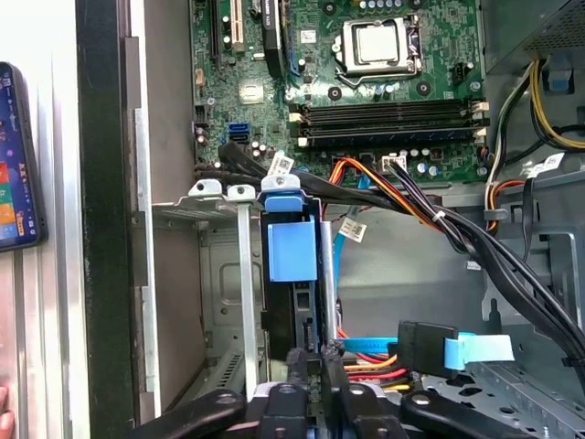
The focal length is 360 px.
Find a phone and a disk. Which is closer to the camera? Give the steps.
Phone: pixel (17, 155), depth ~ 31.6 cm
Disk: pixel (290, 252), depth ~ 16.1 cm
Compare the depths: 16.1 < 31.6
Answer: disk
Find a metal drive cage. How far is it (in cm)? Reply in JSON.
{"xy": [212, 273], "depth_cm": 31.5}
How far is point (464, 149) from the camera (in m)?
0.30
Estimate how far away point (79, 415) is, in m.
0.32
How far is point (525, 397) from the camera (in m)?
0.21
